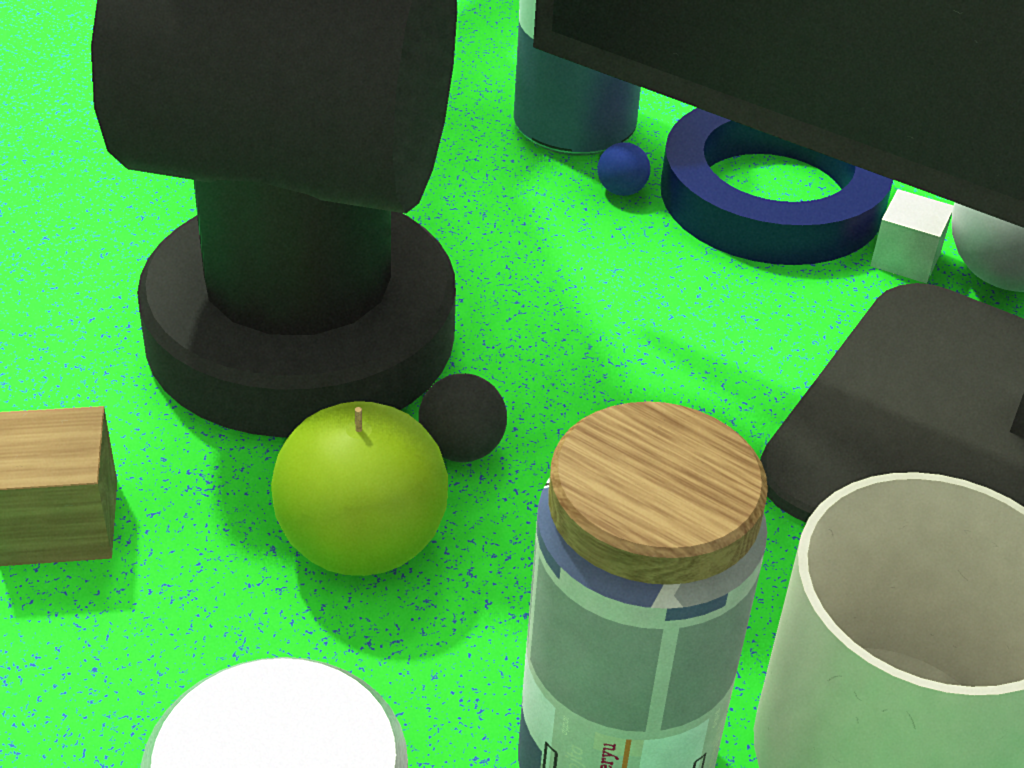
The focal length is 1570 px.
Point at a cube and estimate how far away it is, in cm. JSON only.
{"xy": [911, 236], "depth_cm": 74.3}
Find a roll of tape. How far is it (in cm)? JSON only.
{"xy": [760, 218], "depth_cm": 74.7}
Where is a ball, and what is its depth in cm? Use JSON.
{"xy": [624, 169], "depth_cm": 77.8}
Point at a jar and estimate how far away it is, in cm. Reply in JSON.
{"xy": [640, 590], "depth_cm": 43.6}
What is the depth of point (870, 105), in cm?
60.2
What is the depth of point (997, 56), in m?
0.563
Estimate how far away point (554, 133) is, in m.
0.811
